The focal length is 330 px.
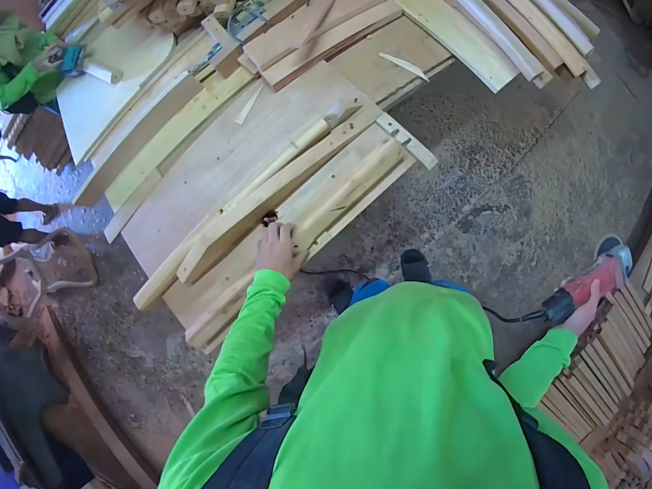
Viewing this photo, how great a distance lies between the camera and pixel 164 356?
5.391ft

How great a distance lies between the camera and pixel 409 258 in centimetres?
139.6

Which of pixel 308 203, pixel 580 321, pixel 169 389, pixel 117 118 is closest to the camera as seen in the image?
pixel 580 321

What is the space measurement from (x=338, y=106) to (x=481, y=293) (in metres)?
1.135

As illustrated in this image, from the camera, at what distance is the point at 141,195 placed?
788 mm

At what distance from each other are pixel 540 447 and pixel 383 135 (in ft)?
2.130

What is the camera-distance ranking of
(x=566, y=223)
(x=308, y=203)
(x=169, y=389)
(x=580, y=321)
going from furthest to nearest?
(x=169, y=389), (x=566, y=223), (x=308, y=203), (x=580, y=321)

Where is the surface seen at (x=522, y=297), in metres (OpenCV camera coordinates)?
(0.926, 0.255, 1.320)

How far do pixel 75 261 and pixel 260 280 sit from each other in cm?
200.2

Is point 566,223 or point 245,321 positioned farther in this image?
point 566,223

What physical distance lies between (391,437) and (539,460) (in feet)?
0.430

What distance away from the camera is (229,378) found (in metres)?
0.417

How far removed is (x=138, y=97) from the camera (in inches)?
31.40

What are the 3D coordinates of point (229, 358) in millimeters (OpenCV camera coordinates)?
(-150, 175, 464)

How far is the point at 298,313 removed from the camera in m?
1.510

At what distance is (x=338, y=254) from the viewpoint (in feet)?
5.021

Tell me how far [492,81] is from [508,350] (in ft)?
4.352

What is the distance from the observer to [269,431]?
10.78 inches

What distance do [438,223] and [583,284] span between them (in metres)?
0.987

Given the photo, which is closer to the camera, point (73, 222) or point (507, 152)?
point (507, 152)

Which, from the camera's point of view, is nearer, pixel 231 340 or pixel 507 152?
pixel 231 340

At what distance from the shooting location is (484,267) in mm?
1356

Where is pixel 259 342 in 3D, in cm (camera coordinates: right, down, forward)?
(-11.0, 15.9, 50.6)
